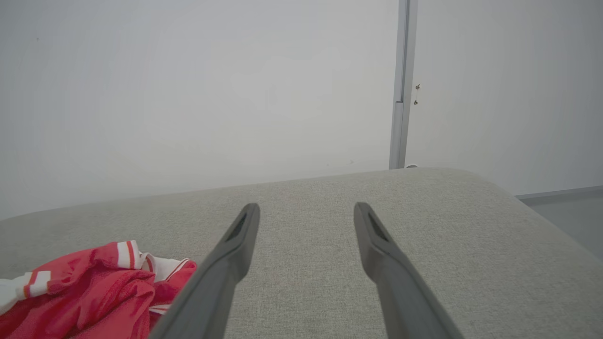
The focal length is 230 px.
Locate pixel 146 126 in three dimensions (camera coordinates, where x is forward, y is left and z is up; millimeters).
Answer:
(561, 371, 100)

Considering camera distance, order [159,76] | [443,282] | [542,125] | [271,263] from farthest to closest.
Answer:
1. [542,125]
2. [159,76]
3. [271,263]
4. [443,282]

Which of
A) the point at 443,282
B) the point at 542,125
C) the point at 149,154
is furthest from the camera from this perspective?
the point at 542,125

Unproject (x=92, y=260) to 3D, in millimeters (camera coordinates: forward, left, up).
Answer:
(196, 179, -79)

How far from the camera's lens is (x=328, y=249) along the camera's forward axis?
10.92 inches

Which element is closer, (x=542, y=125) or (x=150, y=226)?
(x=150, y=226)

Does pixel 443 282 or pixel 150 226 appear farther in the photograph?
pixel 150 226

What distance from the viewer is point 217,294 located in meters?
0.068

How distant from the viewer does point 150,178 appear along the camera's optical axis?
2.021 ft

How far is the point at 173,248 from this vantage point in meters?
0.307

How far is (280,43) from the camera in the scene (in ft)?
1.696

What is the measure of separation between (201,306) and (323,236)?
0.811ft

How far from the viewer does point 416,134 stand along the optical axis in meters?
0.672

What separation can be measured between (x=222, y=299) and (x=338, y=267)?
0.207 meters

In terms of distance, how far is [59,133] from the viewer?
0.551 meters

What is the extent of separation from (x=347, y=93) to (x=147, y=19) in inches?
18.12

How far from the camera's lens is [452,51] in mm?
585

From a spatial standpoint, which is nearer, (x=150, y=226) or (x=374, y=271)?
(x=374, y=271)

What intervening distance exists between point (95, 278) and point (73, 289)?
0.051ft

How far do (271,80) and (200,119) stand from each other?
0.195 meters

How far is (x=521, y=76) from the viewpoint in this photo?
0.620 m

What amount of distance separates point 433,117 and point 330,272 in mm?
586

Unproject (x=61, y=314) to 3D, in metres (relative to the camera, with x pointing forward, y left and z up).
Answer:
(0.173, 0.187, -0.114)
